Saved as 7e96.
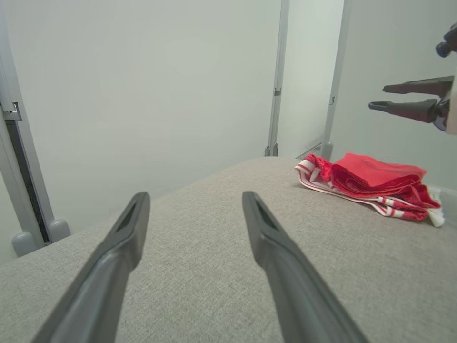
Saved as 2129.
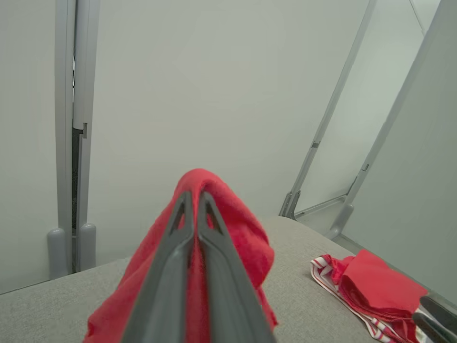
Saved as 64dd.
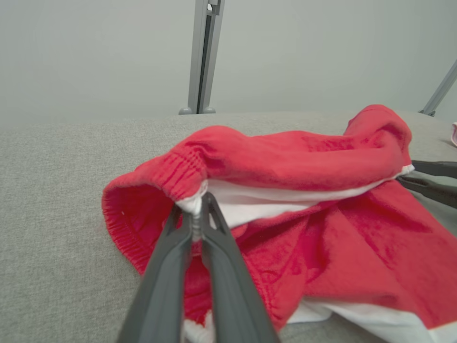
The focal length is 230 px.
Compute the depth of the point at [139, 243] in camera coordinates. 5 inches
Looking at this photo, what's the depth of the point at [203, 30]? 23 inches
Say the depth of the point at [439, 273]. 6 inches
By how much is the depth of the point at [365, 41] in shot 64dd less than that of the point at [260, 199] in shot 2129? 14 inches
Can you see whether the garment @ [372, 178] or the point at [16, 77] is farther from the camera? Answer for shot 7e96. the point at [16, 77]
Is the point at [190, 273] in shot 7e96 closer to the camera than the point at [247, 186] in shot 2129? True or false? true
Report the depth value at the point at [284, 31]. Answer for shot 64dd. 26 inches
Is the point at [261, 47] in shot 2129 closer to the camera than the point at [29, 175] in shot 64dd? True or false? false
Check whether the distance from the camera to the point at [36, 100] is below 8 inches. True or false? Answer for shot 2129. false
